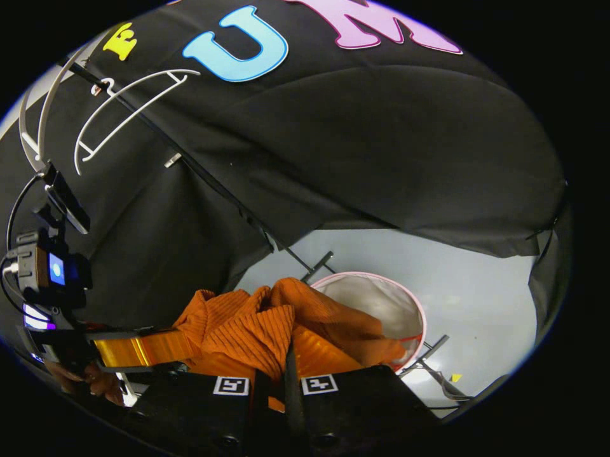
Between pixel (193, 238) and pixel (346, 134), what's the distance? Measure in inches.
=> 38.1 inches
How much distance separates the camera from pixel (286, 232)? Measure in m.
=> 1.022 metres
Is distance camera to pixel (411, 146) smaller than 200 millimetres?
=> no
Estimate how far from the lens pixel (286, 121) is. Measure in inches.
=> 21.0 inches
